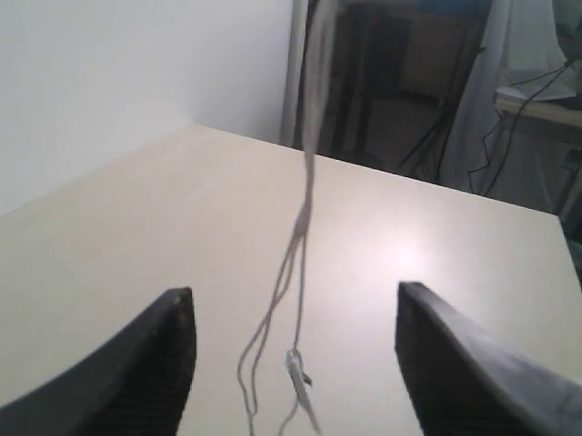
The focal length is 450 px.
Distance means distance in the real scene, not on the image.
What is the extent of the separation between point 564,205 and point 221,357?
1668 mm

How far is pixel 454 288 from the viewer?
1.833 ft

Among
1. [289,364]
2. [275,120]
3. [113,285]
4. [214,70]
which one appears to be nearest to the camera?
[289,364]

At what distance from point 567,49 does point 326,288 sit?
1.73 m

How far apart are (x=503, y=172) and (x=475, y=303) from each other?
144.1 cm

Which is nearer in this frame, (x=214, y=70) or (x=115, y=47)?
(x=115, y=47)

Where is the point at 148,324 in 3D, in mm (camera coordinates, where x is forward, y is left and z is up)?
(93, 29, -26)

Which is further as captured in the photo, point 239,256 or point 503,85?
point 503,85

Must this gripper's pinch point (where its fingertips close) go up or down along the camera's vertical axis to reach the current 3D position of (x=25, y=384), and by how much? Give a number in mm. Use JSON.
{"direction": "down", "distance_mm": 123}

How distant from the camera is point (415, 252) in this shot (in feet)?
2.03

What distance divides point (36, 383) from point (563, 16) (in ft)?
6.66

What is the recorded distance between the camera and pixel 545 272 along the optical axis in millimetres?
613

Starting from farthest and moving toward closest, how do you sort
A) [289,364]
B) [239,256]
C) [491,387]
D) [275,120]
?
1. [275,120]
2. [239,256]
3. [289,364]
4. [491,387]

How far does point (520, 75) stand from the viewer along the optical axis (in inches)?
69.41

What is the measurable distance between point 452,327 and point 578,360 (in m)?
0.49

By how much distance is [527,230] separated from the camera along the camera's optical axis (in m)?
0.71

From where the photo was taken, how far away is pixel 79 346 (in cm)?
41.5

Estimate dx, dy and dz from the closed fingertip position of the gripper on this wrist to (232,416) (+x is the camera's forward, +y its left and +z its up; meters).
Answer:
(0.253, 0.049, -0.149)

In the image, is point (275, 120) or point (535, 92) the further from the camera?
point (535, 92)

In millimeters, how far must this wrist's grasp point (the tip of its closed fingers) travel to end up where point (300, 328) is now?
364

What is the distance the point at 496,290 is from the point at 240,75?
794 millimetres

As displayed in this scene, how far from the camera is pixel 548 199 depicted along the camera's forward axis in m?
1.77

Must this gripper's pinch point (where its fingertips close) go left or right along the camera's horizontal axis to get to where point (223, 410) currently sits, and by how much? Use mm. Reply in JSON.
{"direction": "left", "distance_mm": 57}

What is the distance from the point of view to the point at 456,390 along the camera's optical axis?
0.08m

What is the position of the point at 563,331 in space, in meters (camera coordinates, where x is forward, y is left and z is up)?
(0.512, -0.310, -0.152)

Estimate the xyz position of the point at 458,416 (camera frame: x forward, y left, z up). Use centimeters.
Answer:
(8.1, -3.0, -3.9)

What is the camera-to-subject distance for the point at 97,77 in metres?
0.68
